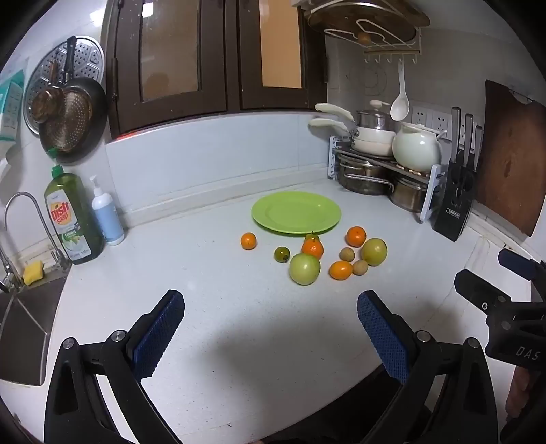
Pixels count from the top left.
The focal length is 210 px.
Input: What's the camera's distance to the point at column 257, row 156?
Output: Close to 61.7cm.
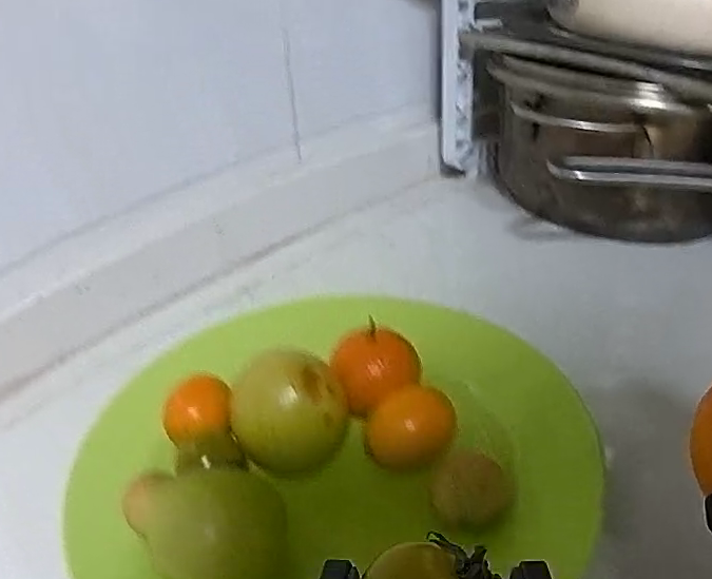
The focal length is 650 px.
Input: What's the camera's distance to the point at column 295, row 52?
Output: Close to 41.3cm.
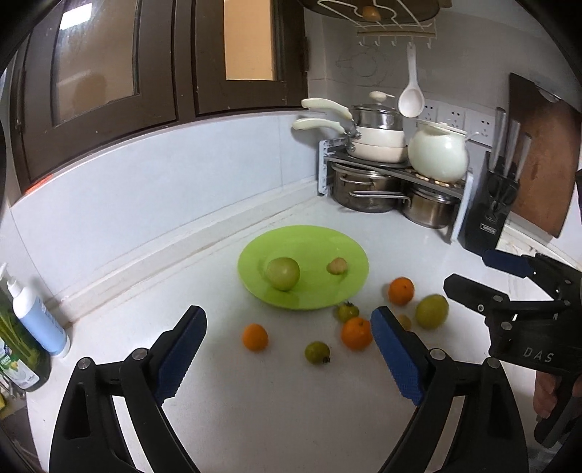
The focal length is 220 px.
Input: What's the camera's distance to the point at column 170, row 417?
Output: Close to 17.1cm.
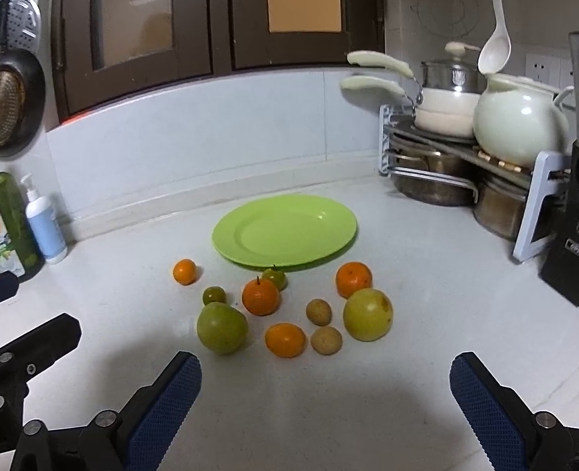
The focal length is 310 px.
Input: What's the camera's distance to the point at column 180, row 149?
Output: Close to 56.5cm.
